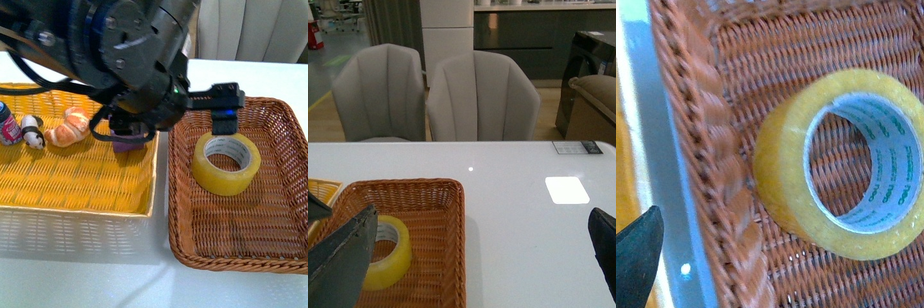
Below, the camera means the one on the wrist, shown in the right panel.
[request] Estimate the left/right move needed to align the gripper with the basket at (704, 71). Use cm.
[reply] Best guess: 4.3 cm left.
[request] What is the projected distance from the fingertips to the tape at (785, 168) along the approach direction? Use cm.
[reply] Approx. 7.2 cm.
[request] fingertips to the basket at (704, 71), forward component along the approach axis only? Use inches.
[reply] 4.5 in.
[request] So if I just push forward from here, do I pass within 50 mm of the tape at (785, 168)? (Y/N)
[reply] Y
